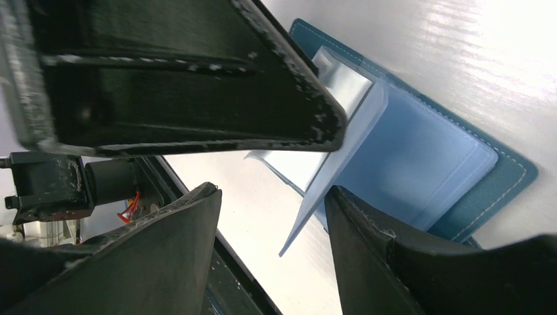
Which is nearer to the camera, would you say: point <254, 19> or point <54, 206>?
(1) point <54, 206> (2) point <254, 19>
2
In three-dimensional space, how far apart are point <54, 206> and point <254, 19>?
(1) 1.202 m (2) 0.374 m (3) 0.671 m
2
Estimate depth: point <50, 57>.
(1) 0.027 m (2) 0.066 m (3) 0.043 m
2
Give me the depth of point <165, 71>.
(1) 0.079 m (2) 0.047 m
1
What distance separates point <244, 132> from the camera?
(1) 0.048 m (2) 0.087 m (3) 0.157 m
2
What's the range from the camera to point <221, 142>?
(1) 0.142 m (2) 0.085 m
2
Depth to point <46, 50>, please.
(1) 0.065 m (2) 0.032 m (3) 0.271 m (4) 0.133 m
1
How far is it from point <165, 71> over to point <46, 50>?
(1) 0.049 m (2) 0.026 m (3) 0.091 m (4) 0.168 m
2
